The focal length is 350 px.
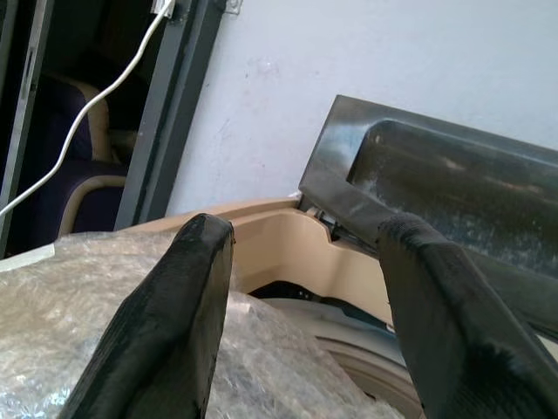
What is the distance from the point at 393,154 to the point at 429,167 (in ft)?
0.15

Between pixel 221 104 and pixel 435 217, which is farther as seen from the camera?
pixel 221 104

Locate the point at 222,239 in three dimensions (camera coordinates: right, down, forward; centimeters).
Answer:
(-1.3, 0.8, 8.5)

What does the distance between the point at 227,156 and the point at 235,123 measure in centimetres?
6.2

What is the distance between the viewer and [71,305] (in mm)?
149

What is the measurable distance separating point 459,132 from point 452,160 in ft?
0.12

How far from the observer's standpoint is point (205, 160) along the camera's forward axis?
2.260 ft

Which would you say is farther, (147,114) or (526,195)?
(147,114)

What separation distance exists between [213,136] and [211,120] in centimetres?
3.1

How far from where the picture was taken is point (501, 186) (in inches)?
15.75

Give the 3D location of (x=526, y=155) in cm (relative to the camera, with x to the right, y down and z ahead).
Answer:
(27.7, -5.6, 39.3)

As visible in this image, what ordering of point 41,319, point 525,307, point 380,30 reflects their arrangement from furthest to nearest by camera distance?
point 380,30, point 525,307, point 41,319

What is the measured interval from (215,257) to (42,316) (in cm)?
10.7

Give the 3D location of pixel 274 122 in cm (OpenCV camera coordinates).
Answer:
(-0.8, -13.5, 57.2)

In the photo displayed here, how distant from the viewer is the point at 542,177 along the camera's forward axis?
1.256 ft

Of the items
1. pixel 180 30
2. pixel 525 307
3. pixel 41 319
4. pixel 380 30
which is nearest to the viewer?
pixel 41 319

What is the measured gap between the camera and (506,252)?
1.253ft

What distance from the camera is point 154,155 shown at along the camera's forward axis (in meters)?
0.71

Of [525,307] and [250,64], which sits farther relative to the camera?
[250,64]

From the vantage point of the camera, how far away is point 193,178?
70.9 centimetres

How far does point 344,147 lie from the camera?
1.550 feet

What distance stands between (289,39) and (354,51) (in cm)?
13.0

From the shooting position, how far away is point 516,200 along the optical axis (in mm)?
393
